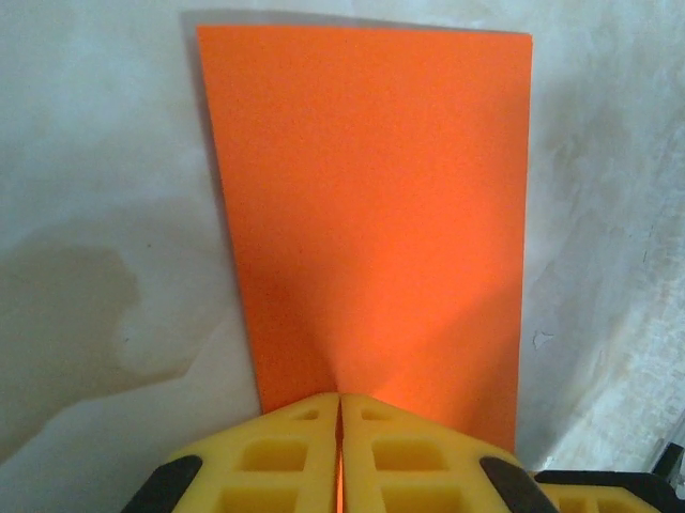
(1) What distance is pixel (163,313) from the camera at?
[A] 0.02 m
[B] 0.01 m
[C] 0.03 m
[D] 0.07 m
Solution: D
(2) how far is pixel (163,313) from pixel (487,387) in real life
[A] 0.11 m
[B] 0.23 m
[C] 0.48 m
[D] 0.05 m
Solution: A
(3) Quick sanity check: pixel (504,433) more than 0.33 m out from the camera?
[A] No
[B] Yes
Solution: A
